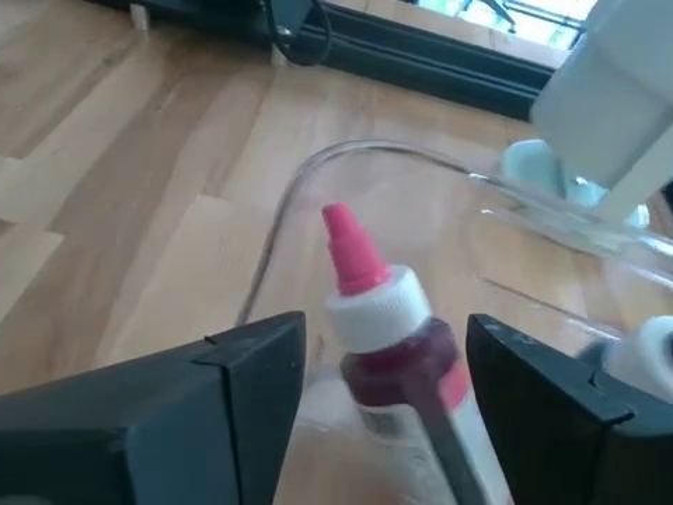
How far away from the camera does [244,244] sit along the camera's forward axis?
0.23 meters

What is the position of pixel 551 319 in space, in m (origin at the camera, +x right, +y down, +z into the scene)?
(0.115, 0.036, 0.240)

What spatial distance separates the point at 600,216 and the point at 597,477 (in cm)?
24.3

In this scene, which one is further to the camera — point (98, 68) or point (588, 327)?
point (98, 68)

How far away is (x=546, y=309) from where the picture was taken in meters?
0.24

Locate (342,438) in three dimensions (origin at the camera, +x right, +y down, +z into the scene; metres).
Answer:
(0.003, 0.073, 0.178)

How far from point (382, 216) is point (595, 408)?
8.19 inches

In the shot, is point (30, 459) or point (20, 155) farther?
point (20, 155)

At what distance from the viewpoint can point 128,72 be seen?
0.996ft

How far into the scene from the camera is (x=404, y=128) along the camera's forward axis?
0.33 m

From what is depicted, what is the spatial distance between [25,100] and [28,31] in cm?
8.0

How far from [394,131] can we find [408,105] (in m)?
0.04

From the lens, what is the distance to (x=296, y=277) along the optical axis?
22.4 centimetres

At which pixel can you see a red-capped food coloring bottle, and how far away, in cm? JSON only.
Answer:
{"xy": [383, 330], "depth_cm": 11.6}

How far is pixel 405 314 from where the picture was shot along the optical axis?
117mm

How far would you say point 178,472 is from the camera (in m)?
0.05

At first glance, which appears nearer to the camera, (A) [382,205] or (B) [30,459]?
(B) [30,459]

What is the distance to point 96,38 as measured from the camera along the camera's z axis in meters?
0.32
